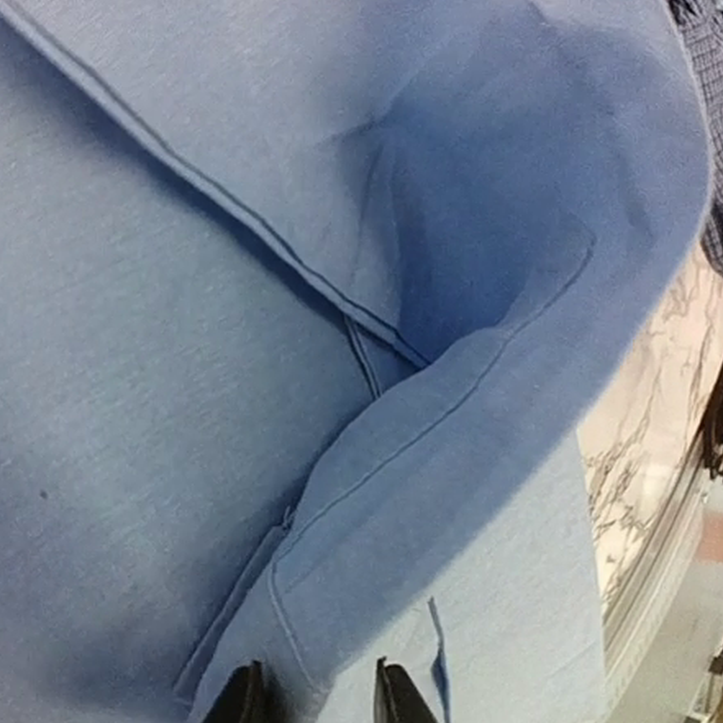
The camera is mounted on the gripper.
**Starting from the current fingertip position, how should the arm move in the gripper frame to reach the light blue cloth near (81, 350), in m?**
left by 0.049, then up by 0.053, then forward by 0.037

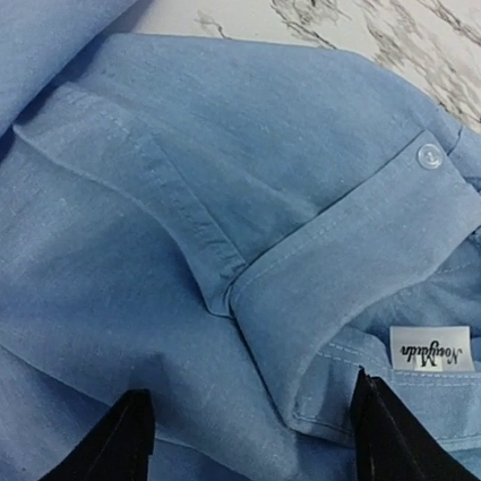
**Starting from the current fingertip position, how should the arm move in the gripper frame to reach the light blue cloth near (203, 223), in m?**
left by 0.014, then up by 0.027, then forward by 0.054

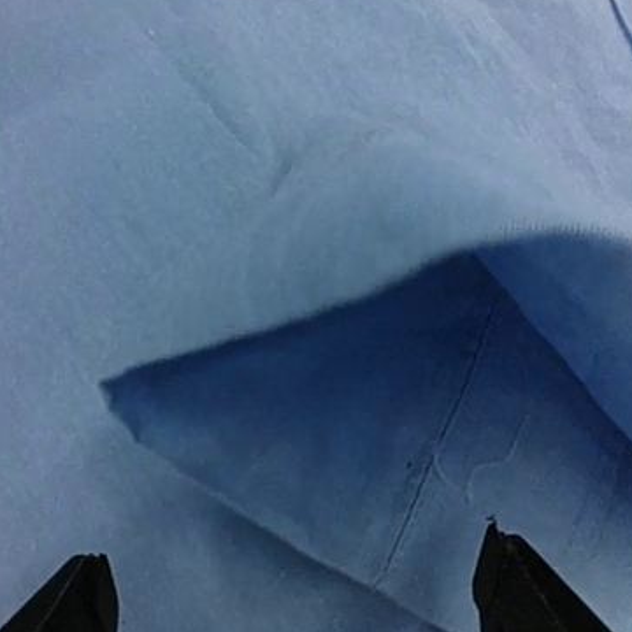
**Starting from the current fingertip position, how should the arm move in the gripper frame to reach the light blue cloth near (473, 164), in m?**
right by 0.058, then up by 0.043, then forward by 0.110

